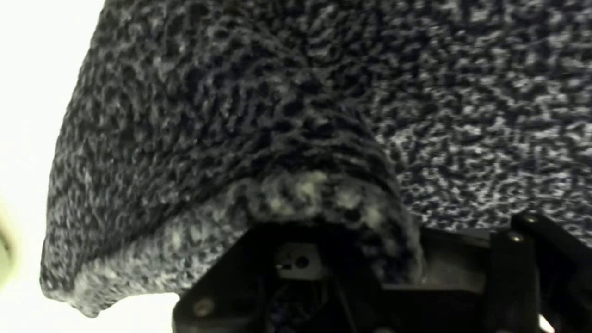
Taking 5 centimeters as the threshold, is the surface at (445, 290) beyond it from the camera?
Yes.
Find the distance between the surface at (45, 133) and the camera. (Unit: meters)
About 0.313 meters.
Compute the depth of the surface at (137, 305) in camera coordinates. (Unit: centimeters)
About 38.3 centimeters.
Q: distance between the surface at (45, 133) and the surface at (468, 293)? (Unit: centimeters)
About 36.2 centimeters.
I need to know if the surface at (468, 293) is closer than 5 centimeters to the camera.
No.
